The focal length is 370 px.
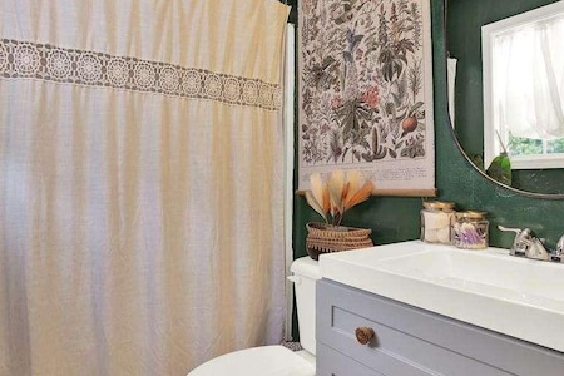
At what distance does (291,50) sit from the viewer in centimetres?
198

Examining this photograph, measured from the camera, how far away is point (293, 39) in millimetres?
1981

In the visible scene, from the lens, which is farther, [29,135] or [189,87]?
[189,87]

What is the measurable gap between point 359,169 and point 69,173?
1.15m

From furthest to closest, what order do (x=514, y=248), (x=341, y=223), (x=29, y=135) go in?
(x=341, y=223) > (x=29, y=135) > (x=514, y=248)

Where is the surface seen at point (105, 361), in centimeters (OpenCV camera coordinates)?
(-71, 70, 156)

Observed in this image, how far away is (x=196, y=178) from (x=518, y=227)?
1.28m

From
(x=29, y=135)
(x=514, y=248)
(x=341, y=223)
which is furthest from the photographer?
(x=341, y=223)

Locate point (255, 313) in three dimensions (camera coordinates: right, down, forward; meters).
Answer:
(-0.13, 0.62, 1.86)

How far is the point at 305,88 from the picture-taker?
6.25ft

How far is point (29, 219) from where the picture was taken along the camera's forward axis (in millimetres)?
1431

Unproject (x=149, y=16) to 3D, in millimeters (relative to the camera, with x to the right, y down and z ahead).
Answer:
(-562, -734, 1627)

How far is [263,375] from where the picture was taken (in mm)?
1329

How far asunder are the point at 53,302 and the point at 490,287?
1499 mm

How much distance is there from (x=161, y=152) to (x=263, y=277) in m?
0.79

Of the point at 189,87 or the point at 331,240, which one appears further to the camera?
the point at 189,87

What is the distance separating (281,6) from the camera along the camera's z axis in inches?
74.9

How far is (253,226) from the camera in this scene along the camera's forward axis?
1868 mm

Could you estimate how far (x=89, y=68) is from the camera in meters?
1.52

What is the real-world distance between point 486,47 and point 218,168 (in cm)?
119

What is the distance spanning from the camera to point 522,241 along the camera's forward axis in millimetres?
1003

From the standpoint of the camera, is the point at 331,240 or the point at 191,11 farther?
the point at 191,11

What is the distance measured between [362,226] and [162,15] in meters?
1.26
